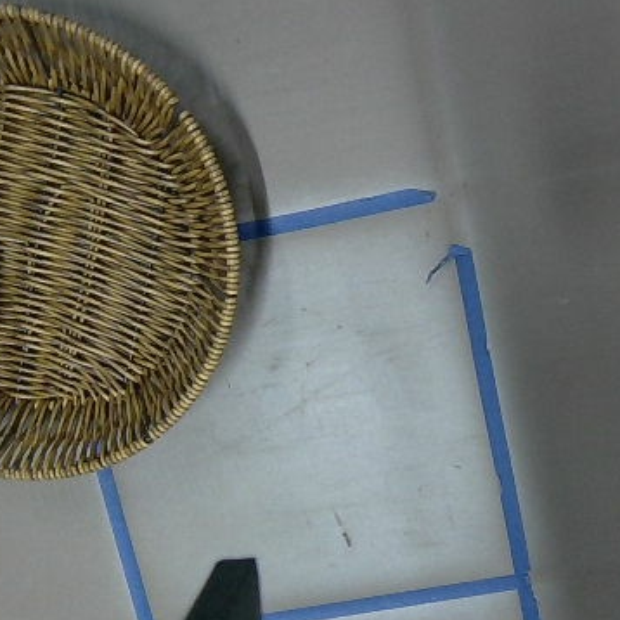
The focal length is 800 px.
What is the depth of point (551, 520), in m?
0.471
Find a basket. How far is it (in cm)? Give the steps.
Location: (26, 146)
Endpoints: (51, 16), (51, 477)
Size in the image = 477 - 16 = 461 px
True size ≈ 24.2 cm
Depth = focal length · true size / size in the image = 800 · 24.2 / 461 = 42.0 cm
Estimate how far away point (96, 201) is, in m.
0.446
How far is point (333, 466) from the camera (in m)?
0.472
